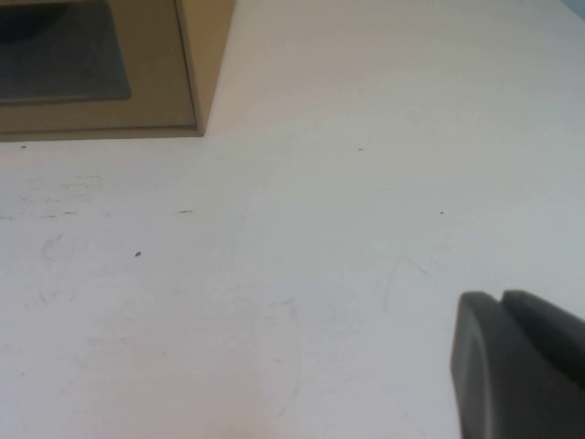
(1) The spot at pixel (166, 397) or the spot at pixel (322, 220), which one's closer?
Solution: That's the spot at pixel (166, 397).
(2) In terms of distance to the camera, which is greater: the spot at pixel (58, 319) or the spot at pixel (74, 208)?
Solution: The spot at pixel (74, 208) sits farther back.
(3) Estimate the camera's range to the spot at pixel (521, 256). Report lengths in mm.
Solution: It's 315 mm away.
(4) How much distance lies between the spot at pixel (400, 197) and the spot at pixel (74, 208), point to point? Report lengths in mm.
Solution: About 221 mm.
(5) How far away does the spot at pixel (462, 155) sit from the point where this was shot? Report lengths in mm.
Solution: The camera is 396 mm from the spot at pixel (462, 155).
